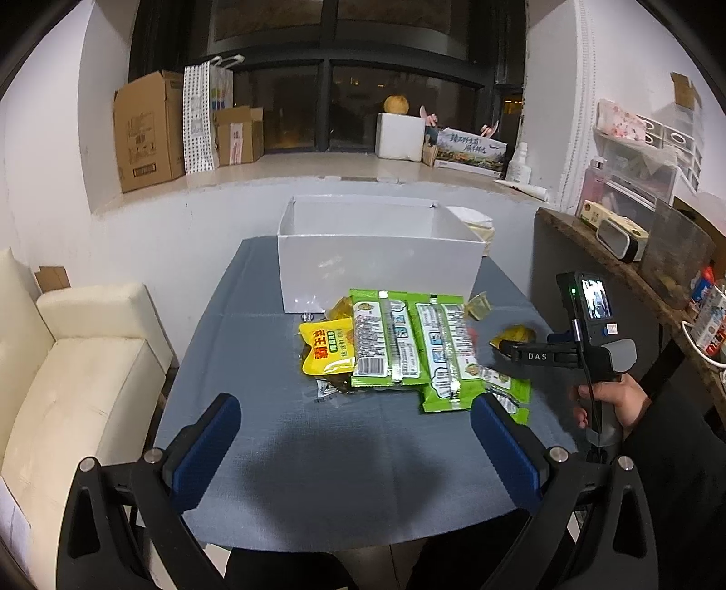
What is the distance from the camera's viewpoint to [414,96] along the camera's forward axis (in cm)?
91.0

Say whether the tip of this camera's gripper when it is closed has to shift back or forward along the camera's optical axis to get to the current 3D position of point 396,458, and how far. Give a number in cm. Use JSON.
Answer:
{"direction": "forward", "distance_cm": 11.1}

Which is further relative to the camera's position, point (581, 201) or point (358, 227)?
point (581, 201)

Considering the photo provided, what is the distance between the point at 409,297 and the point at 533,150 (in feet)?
2.880

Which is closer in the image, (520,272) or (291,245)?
(291,245)

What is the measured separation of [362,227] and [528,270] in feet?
2.199

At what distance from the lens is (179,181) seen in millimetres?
650

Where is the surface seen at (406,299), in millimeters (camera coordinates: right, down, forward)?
(63, -18, 354)

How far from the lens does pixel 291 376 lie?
31.2 cm

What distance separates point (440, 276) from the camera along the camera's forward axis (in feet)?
1.269

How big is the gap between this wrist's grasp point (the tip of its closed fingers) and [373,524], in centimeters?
15.8

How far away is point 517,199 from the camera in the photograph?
0.680 metres

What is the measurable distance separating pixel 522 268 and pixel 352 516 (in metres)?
0.921

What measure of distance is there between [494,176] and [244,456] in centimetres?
117.2

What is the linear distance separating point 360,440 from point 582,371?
1.206 feet

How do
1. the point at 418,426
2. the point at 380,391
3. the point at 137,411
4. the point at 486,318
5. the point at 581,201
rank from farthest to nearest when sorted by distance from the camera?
the point at 581,201, the point at 137,411, the point at 486,318, the point at 380,391, the point at 418,426

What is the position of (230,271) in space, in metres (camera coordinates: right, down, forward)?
(-0.241, -0.080, 0.487)

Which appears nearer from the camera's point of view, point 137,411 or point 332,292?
point 332,292

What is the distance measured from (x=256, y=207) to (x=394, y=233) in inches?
13.51

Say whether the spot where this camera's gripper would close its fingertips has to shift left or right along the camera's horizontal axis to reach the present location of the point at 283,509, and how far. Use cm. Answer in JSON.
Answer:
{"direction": "left", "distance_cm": 6.4}

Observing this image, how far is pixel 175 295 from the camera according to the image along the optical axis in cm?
72.8

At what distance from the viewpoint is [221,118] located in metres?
0.675

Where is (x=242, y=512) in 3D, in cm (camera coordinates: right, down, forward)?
(-10.1, 17.5, 18.5)

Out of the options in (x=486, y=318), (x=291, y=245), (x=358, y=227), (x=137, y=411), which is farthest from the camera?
(x=137, y=411)

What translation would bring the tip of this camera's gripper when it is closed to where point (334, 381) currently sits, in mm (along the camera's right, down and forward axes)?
(-26, 40, 171)

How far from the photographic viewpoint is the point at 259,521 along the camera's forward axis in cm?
18.1

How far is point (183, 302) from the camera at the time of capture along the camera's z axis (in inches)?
29.45
